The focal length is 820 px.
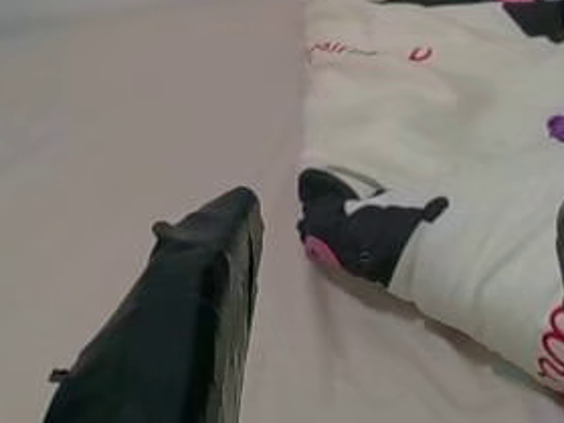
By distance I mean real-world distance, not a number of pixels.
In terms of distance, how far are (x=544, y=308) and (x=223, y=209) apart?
1.282 feet

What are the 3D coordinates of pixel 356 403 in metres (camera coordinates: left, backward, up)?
(-0.048, -0.537, -0.121)

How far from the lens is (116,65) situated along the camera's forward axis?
0.952 metres

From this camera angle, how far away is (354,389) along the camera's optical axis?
54.5 cm

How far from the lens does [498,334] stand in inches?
19.05

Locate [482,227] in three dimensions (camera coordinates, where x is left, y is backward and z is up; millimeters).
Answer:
(-120, -489, -10)

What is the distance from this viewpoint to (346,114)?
2.233ft

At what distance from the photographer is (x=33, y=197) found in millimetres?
800

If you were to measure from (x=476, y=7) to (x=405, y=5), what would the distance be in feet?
0.234

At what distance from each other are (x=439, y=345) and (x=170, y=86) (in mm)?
462

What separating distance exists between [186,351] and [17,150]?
837mm

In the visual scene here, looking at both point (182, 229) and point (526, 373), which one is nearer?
point (182, 229)

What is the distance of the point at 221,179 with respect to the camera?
0.746 meters

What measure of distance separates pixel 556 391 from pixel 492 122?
0.236 metres

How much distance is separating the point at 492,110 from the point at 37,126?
492 millimetres

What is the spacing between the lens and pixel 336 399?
0.542 meters

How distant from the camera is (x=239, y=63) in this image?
893 millimetres

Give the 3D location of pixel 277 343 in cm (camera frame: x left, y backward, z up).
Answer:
(0.2, -58.9, -9.1)

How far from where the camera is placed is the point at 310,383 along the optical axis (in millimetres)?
556
